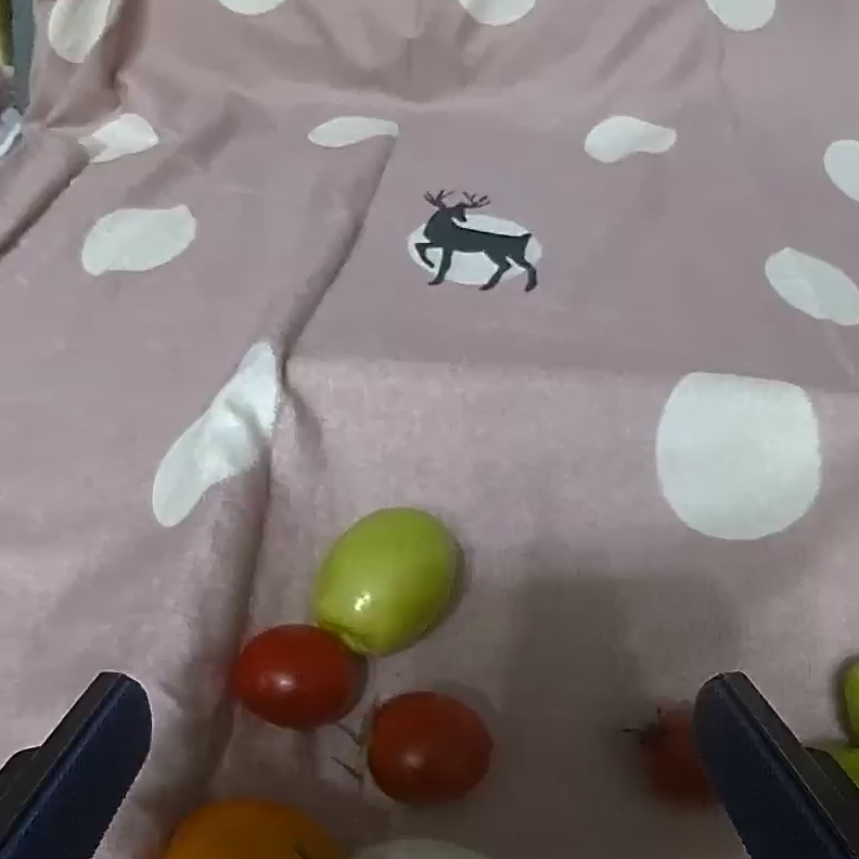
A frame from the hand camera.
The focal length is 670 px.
Operator: From the camera's view, which way should the red tomato seen at (x=295, y=676) be slid if it is meant to get closer to the printed deer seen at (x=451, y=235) sideways: right or left?
Robot: right
Operator: From the viewpoint of someone looking back toward the camera, is the red tomato seen at (x=295, y=676) on their right or left?
Robot: right
Operator: If someone denied that the printed deer is farther from the camera than the red tomato seen at (x=295, y=676), would they be wrong or right?
Robot: wrong
